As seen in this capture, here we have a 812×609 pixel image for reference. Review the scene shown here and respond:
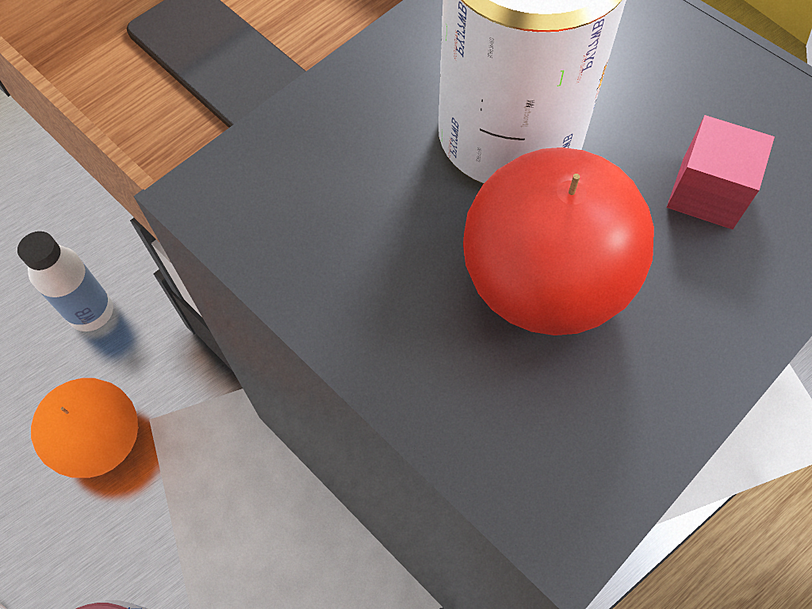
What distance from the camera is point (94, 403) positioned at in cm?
62.7

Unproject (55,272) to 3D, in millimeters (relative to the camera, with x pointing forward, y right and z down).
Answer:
(653, -295, -27)

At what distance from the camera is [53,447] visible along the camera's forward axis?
0.615m

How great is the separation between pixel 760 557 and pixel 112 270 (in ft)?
4.446

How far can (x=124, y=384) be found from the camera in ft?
2.334

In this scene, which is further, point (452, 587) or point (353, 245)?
point (452, 587)

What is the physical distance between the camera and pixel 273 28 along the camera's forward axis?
1.927ft

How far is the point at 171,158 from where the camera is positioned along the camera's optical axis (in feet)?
1.751

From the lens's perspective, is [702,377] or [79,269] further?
[79,269]

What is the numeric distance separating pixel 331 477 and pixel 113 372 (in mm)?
261

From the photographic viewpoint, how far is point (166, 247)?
419 millimetres

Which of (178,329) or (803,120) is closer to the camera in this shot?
(803,120)

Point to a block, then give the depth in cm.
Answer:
(721,172), 34.9 cm

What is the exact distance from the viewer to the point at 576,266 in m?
0.292

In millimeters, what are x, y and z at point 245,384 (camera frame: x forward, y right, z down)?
(590, -122, 61)

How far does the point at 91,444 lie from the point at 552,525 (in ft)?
1.430

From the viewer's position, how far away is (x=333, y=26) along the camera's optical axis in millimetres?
587

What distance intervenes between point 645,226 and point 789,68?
0.187 metres
